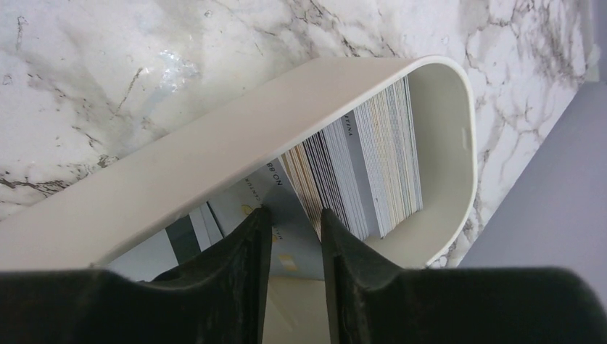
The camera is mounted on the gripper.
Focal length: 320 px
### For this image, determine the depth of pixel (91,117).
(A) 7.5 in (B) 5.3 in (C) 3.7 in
B

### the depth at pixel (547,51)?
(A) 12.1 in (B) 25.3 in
A

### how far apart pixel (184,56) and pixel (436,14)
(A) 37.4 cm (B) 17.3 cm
B

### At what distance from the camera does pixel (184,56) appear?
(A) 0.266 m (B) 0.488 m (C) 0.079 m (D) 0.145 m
D

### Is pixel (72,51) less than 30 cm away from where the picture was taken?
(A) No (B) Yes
B

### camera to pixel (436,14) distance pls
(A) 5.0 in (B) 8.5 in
B

